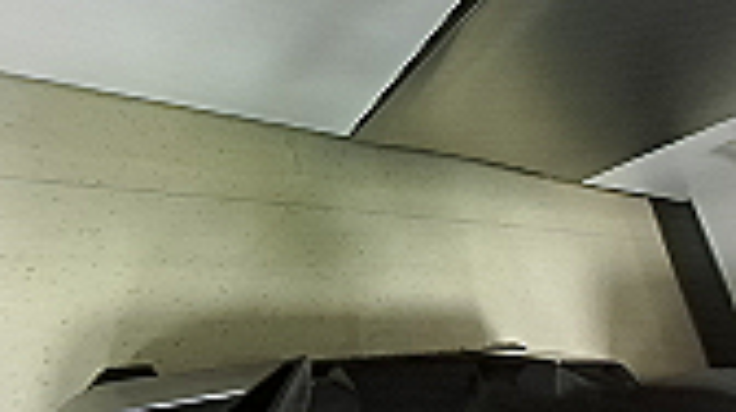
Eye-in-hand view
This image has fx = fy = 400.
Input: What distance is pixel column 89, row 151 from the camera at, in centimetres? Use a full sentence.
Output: Seen from the camera, pixel column 89, row 151 lies at a depth of 59 centimetres.
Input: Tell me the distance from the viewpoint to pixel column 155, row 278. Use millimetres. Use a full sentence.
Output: Pixel column 155, row 278 lies at roughly 575 millimetres from the camera.
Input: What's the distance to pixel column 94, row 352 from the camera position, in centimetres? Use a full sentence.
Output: The camera sees pixel column 94, row 352 at a depth of 51 centimetres.
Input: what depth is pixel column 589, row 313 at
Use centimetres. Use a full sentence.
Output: Measured from the camera, pixel column 589, row 313 is 98 centimetres away.
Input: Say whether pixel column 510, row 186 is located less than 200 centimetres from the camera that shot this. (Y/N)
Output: Y
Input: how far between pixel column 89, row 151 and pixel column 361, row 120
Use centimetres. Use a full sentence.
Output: The real-world distance between pixel column 89, row 151 and pixel column 361, row 120 is approximately 41 centimetres.
